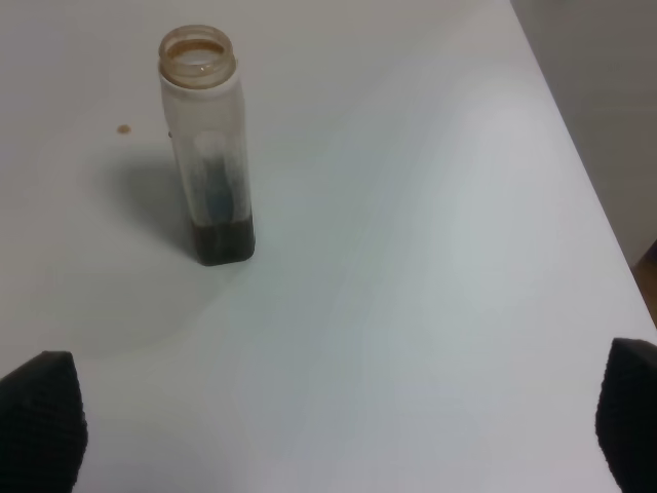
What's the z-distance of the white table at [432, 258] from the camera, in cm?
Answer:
Around 42.8 centimeters
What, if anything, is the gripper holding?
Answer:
The gripper is not holding anything.
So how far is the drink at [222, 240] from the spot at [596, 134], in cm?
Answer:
Around 66.1 centimeters
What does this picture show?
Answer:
An open, clear bottle with a little dark liquid in it stands on a white table, with two black gripper fingers at the lower edges of the view.
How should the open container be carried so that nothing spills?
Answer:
Keep it upright
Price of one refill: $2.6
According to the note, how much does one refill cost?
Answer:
$2.6
